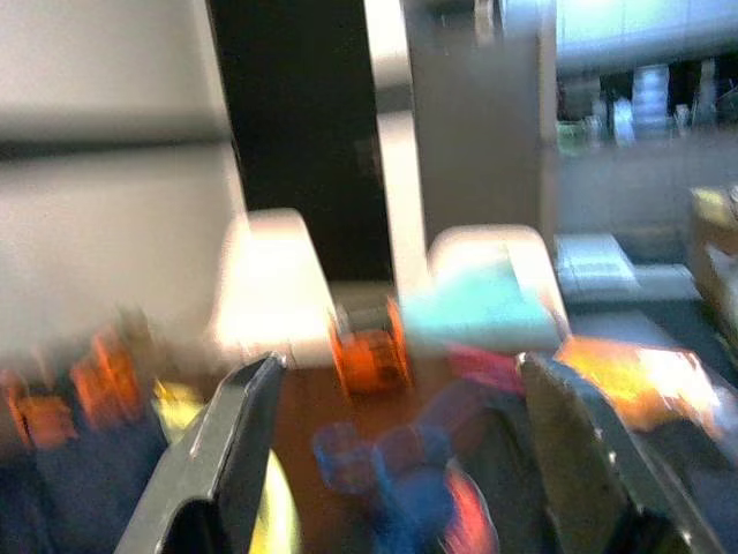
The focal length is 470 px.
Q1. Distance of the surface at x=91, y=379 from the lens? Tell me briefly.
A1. That's 0.563 m.

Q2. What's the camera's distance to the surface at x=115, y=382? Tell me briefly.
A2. It's about 0.598 m away.

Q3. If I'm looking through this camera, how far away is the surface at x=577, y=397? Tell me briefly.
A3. The surface at x=577, y=397 sits about 0.088 m away.

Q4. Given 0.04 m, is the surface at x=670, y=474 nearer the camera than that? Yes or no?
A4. no

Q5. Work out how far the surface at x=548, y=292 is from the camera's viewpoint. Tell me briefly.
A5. That's 0.984 m.

